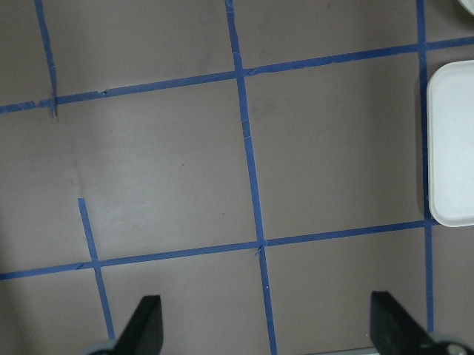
finger alignment to the white tray at x=452, y=84 (mm; use signs: + is right and down): (+269, -147)
the white tray at x=452, y=84 forward distance from tips along the tool axis (mm): 311
